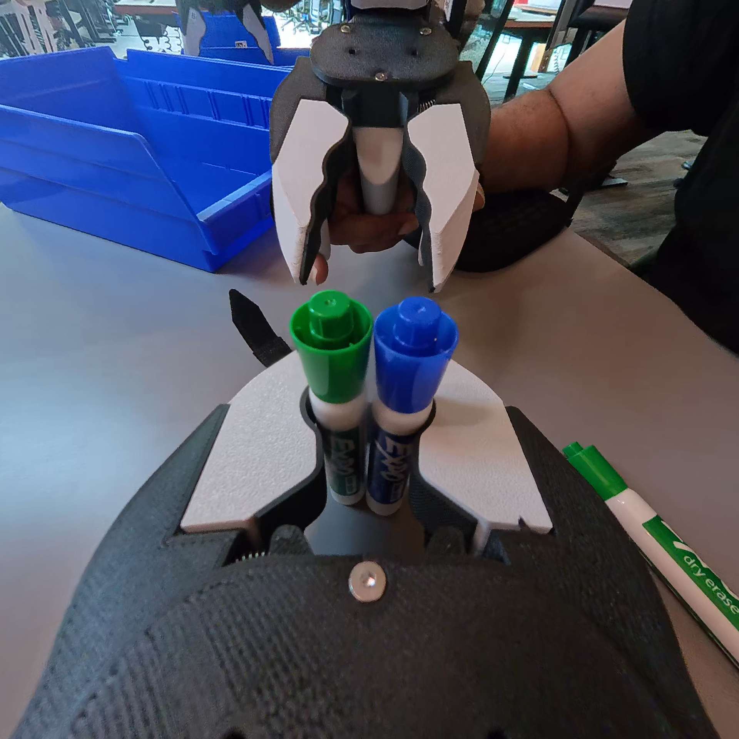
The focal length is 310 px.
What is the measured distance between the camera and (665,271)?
27.6cm

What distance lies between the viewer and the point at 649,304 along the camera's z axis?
0.848 ft

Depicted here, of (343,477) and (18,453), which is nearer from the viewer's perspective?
(343,477)

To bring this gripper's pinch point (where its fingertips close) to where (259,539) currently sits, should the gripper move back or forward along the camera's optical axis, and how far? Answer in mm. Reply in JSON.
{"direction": "back", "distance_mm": 80}

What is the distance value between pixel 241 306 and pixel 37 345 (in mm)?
149

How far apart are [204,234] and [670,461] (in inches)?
12.88

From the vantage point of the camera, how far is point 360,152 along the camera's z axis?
17.3 cm

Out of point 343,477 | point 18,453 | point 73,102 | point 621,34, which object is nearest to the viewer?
point 343,477

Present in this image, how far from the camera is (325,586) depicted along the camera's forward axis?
0.049m

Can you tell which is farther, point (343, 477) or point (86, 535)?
point (86, 535)

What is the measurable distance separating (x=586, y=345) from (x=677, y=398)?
6.0 cm

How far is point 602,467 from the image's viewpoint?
15.3 cm

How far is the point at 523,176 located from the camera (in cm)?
32.4

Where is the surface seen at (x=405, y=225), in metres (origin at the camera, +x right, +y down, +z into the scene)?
(0.024, -0.097, 0.208)

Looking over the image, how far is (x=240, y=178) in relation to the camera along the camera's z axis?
1.267 feet

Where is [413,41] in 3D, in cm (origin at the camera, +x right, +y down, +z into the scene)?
(2.2, -16.2, 15.3)

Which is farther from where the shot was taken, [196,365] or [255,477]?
[196,365]

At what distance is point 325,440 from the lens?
0.099 meters

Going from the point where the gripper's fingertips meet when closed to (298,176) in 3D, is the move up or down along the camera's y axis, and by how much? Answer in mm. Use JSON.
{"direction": "up", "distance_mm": 73}

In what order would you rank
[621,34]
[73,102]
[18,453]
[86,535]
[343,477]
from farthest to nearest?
[73,102] > [621,34] > [18,453] > [86,535] > [343,477]

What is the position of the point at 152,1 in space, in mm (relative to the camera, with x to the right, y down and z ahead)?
(-1259, -2140, 1803)

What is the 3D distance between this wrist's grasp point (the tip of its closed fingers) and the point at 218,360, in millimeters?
120

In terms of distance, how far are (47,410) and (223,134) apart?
35.8 cm

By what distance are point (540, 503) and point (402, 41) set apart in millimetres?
210

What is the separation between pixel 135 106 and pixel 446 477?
1.869ft

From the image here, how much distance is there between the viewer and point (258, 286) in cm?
25.9

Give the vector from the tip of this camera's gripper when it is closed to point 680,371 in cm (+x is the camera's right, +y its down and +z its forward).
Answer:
(21.6, 1.0, 7.0)
